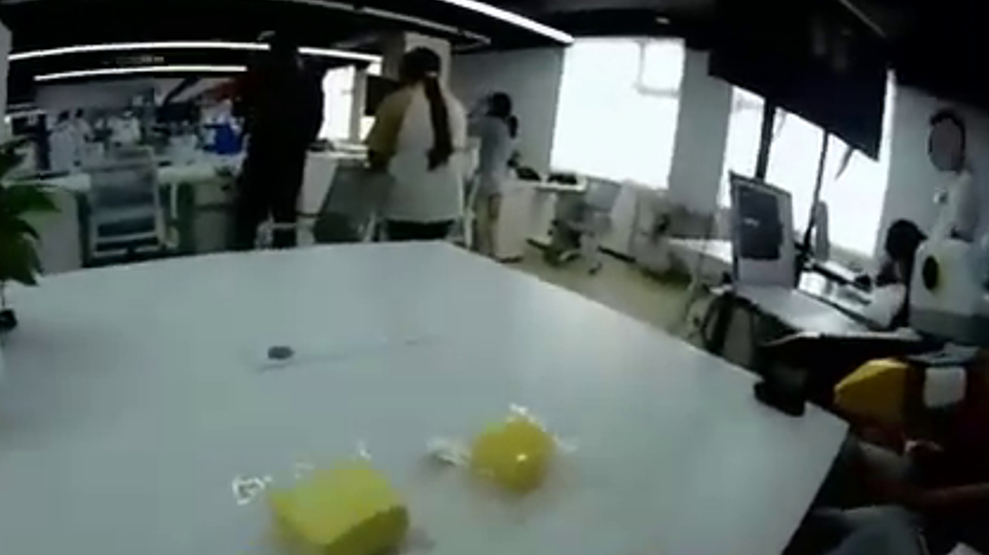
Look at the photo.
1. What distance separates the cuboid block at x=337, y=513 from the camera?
0.350 meters
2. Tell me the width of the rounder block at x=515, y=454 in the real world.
0.075 meters
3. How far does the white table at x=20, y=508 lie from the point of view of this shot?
0.318 meters
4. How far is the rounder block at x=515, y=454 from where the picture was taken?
0.454 meters
